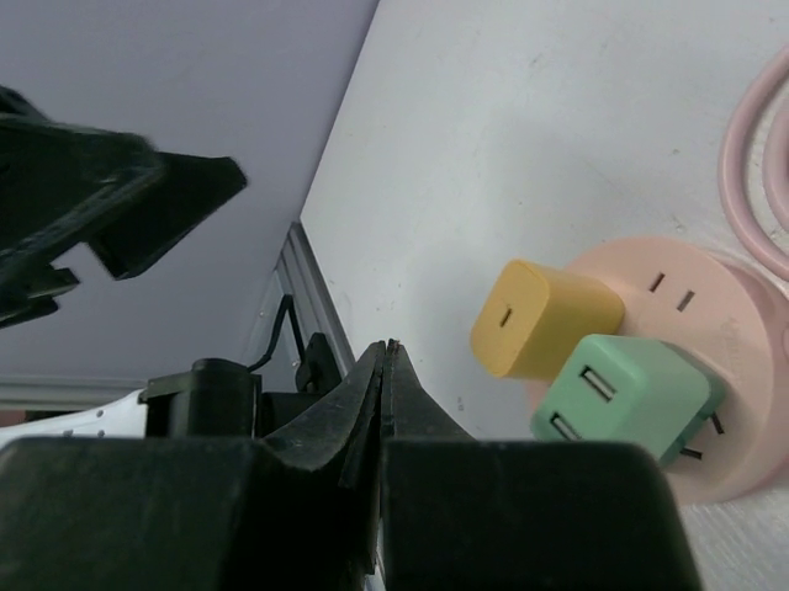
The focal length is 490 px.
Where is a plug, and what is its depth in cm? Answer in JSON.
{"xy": [540, 310], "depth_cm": 16.2}
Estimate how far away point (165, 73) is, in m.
0.482
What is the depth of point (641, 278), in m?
0.178
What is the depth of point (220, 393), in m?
0.352
